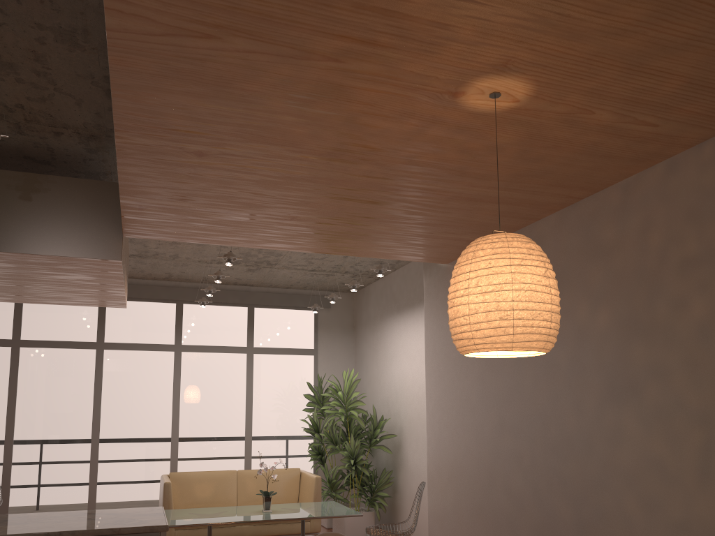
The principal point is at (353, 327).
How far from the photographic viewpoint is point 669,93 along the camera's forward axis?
243 centimetres

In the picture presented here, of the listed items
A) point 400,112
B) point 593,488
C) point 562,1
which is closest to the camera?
point 562,1

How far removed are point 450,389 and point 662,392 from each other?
7.23 feet

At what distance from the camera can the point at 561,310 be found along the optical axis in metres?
3.79

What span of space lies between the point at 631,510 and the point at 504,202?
1850mm

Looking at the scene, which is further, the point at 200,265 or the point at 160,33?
the point at 200,265

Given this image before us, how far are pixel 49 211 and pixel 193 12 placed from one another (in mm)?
2837

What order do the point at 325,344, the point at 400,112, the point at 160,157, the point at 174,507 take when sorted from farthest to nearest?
the point at 325,344 → the point at 174,507 → the point at 160,157 → the point at 400,112

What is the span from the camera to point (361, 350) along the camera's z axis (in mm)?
9290

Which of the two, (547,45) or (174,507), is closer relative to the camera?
(547,45)

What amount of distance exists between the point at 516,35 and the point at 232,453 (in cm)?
760

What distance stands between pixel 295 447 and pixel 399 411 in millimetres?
2022

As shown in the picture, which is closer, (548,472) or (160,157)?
(160,157)

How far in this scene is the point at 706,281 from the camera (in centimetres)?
282

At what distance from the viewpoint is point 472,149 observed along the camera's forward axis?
2941 mm

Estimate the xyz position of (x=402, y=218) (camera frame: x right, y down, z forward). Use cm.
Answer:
(32, -71, 399)

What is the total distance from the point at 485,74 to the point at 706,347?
1.61 m

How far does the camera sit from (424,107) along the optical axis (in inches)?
100.0

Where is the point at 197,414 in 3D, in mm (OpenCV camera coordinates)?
(-2184, 1217, 8678)

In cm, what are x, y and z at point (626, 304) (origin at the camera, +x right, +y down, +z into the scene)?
(146, -12, 328)

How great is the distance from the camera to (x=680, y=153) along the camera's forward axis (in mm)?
2990

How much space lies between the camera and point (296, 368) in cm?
922

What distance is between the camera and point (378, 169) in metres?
3.18
